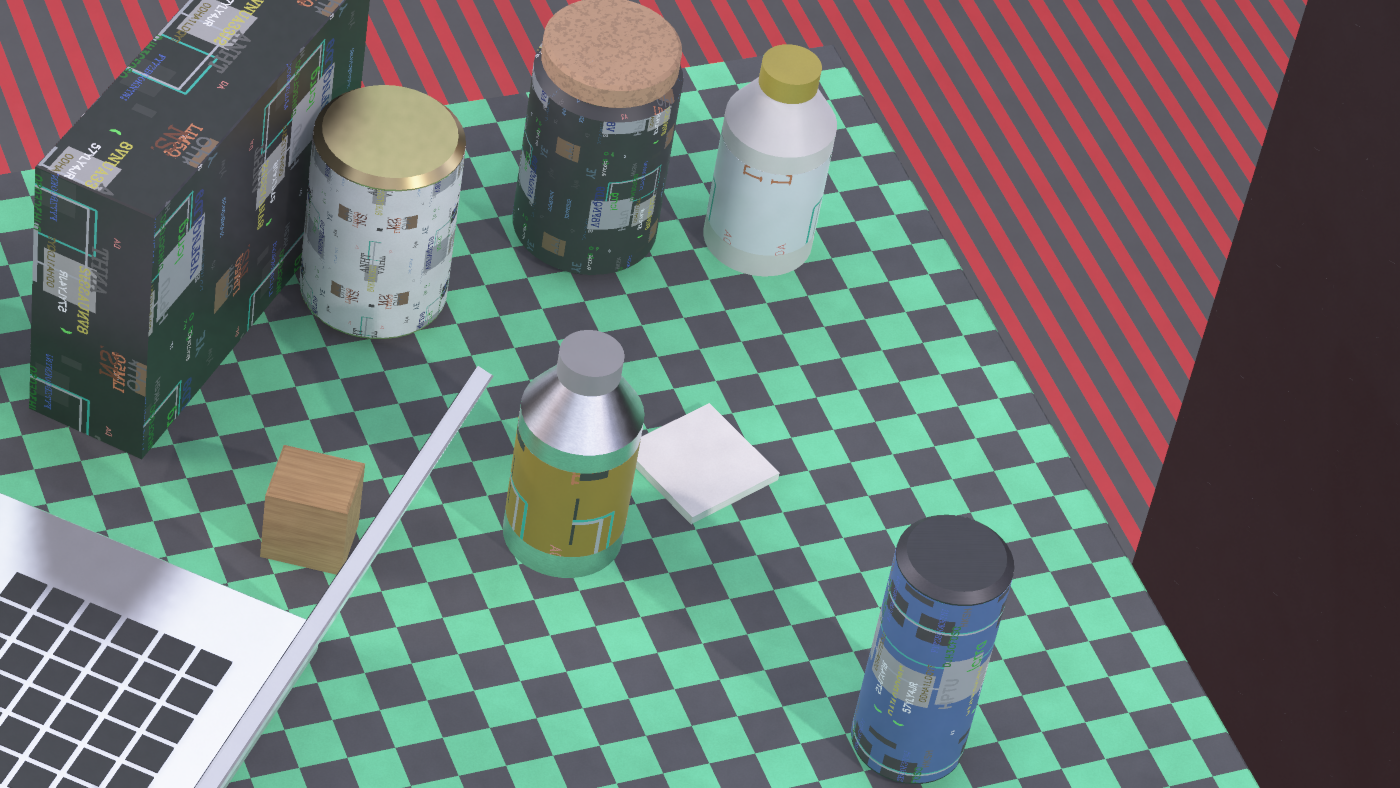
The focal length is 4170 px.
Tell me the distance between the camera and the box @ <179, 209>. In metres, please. 1.9
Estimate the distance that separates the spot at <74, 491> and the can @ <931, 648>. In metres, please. 0.4
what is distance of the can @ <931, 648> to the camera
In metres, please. 1.8
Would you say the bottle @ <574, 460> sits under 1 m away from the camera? no
